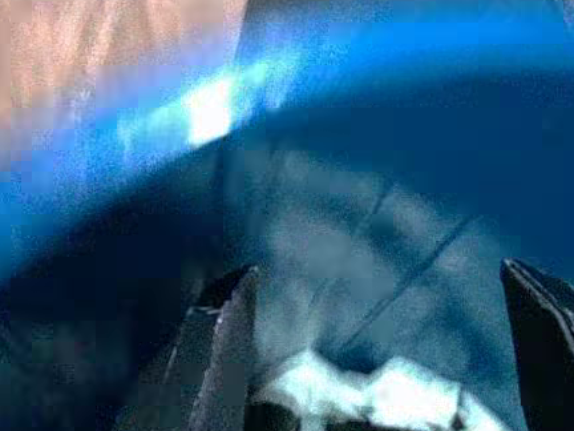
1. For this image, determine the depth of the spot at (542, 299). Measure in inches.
3.7 in
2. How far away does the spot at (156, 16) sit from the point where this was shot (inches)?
29.0 in
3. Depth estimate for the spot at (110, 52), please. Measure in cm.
69.9 cm
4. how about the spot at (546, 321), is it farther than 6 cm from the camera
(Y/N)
Y
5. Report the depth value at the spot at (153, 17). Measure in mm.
734 mm
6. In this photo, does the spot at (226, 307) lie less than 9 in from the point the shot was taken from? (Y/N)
Y
